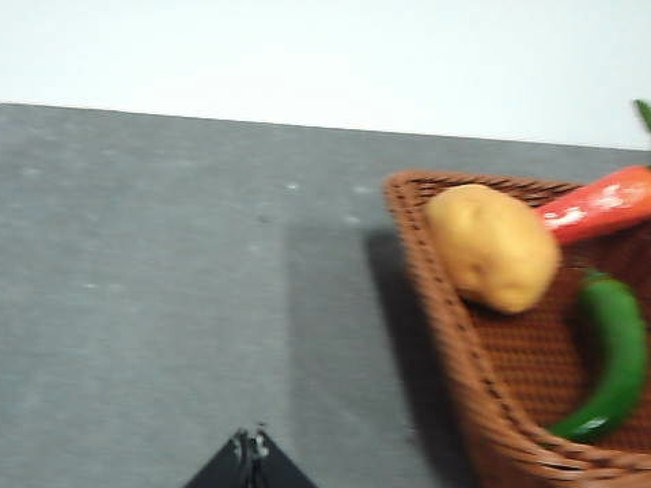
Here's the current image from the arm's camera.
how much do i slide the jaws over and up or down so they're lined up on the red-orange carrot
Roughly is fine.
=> 23cm right, then 1cm up
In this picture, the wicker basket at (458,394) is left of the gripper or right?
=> Right
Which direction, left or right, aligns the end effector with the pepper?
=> Right
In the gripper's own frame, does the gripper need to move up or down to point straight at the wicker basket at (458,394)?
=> Down
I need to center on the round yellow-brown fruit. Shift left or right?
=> Right
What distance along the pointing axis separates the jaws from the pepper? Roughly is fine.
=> 18cm
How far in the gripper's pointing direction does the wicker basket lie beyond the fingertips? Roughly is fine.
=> 11cm
